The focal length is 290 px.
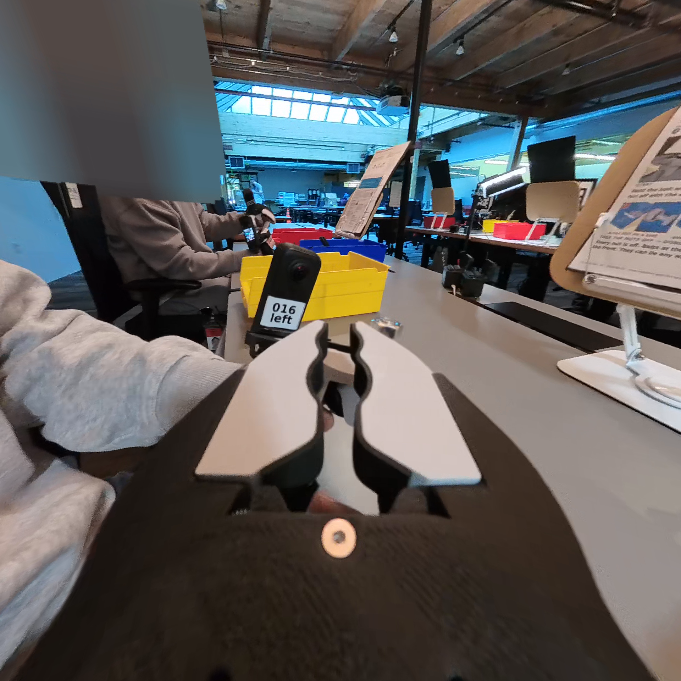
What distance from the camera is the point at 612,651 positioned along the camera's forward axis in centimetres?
4.2

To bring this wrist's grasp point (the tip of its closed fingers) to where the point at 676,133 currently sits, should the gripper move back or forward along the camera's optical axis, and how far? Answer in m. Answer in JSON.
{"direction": "forward", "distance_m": 0.192}

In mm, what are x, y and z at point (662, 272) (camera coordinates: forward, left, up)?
(313, -353, 74)

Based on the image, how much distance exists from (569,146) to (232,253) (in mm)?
1863

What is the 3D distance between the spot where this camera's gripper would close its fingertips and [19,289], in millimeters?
363

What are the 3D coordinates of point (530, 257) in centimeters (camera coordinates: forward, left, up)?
(195.2, -130.0, 56.6)

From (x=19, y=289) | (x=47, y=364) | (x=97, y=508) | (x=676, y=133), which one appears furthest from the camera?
(x=676, y=133)

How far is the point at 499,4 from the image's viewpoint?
3.91 meters

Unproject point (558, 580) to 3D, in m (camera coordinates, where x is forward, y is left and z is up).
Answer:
(0.049, -0.038, -0.041)

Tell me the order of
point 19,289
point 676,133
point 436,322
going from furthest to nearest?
point 436,322, point 676,133, point 19,289

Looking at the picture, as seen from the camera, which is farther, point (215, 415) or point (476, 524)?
point (215, 415)

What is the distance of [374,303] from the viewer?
0.63m

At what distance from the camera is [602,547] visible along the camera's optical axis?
0.21 m

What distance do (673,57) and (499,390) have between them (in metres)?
8.03

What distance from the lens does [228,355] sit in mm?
463

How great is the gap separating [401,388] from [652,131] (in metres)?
0.54

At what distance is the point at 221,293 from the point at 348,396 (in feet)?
3.31

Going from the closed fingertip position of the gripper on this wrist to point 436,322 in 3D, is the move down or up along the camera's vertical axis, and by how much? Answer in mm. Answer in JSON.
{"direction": "up", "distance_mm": 31}

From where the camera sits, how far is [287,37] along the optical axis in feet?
15.73

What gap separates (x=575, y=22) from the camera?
4.14 m

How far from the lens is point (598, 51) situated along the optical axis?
483.2cm

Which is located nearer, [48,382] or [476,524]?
[476,524]

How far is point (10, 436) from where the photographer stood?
0.24m

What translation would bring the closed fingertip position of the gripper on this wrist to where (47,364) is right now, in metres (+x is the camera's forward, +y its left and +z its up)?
(0.124, 0.276, -0.030)

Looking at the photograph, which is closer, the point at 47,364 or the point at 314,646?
the point at 314,646

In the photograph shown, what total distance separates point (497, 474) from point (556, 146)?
2235mm

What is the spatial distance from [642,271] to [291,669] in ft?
1.55
